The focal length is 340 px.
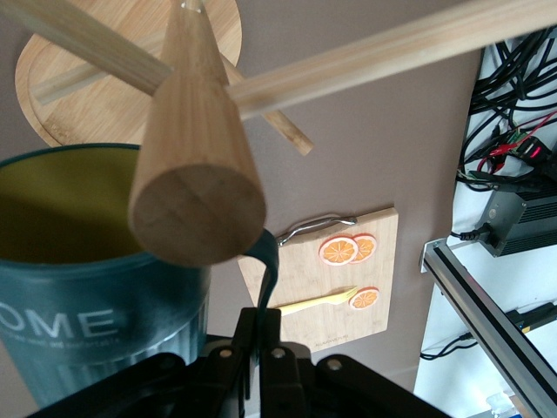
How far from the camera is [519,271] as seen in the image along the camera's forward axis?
725 mm

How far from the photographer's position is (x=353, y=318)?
0.635 metres

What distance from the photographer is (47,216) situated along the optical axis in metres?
0.142

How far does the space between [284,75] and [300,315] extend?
54.8 cm

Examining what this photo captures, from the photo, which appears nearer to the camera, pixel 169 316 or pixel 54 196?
pixel 169 316

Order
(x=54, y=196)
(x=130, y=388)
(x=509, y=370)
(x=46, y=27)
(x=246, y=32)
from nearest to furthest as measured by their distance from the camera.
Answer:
(x=46, y=27)
(x=130, y=388)
(x=54, y=196)
(x=246, y=32)
(x=509, y=370)

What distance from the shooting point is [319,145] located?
398 millimetres

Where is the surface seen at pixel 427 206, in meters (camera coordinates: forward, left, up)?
(0.507, -0.221, 0.009)

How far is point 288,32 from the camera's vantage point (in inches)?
12.34

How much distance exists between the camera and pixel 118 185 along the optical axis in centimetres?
14.9

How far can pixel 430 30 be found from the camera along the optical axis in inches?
2.86

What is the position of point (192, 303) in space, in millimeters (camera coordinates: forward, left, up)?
(120, 32, -32)

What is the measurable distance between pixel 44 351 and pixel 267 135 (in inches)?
12.07

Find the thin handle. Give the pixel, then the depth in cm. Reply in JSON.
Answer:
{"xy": [268, 261], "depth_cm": 11.9}

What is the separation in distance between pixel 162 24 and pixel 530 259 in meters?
0.799

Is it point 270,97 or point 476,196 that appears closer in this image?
point 270,97

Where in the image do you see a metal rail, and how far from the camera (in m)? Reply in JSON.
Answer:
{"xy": [487, 305], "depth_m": 0.477}

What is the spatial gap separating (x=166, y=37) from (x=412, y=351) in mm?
895

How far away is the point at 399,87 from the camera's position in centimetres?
37.4
